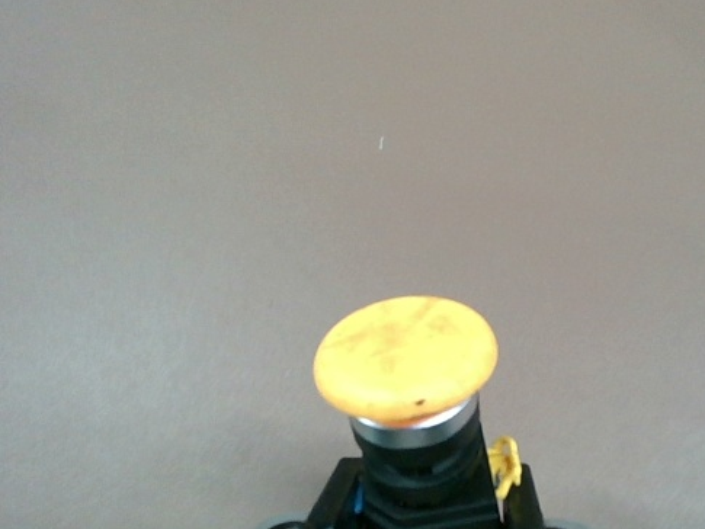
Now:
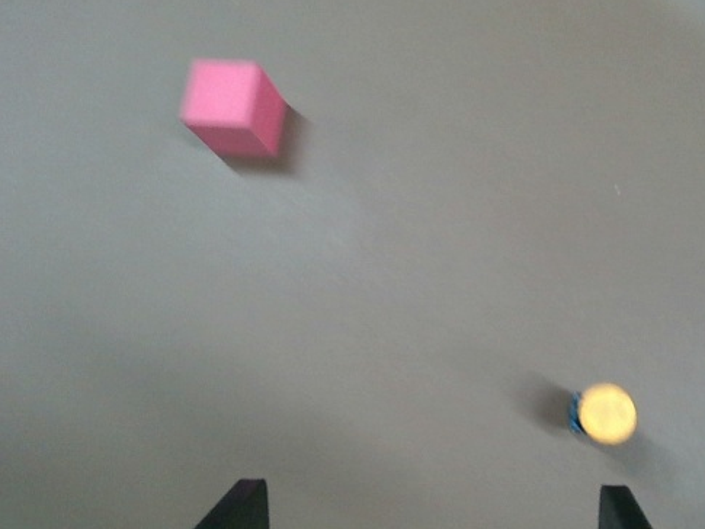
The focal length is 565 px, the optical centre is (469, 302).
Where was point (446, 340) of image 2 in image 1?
[124, 462]
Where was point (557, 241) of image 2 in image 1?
[300, 240]
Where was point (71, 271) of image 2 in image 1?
out of view
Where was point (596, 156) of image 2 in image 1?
[339, 108]
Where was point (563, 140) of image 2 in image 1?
[284, 101]
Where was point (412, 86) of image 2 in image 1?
[42, 89]
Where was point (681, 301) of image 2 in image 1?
[523, 272]
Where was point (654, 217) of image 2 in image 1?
[446, 164]
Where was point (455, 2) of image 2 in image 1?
out of view
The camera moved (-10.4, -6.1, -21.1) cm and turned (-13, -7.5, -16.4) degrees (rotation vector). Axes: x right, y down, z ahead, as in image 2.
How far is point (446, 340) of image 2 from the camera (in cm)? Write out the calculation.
In image 1: (124, 462)
Lens distortion: small
Without the rotation = (124, 462) rotated by (13, 7.5, 16.4) degrees = (212, 241)
Shift in x = 212 - 446 = -234 px
Pixels from centre = 212 - 469 = -257 px
Depth = (focal length * move right - pixels from centre * move ahead) / shift = (565 * (-10.4) - (-257) * (-21.1)) / (-234) = (-5876 - 5422.7) / (-234) = -11298.7 / (-234) = 48.3 cm
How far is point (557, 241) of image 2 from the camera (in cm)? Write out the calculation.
In image 1: (300, 240)
Lens distortion: small
Without the rotation = (300, 240) rotated by (13, 7.5, 16.4) degrees = (413, 73)
Shift in y = 73 - 241 = -168 px
Pixels from centre = 73 - 302 = -229 px
Depth = (focal length * move down - pixels from centre * move ahead) / shift = (565 * (-6.1) - (-229) * (-21.1)) / (-168) = (-3446.5 - 4831.9) / (-168) = -8278.4 / (-168) = 49.3 cm
